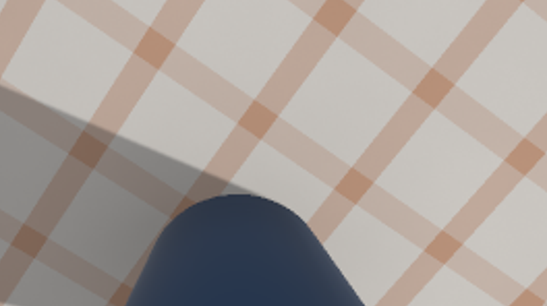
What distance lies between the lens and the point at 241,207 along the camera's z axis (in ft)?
0.580

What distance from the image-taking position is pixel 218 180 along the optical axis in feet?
0.622

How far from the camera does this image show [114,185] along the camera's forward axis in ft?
0.615

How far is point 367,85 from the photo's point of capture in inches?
7.32
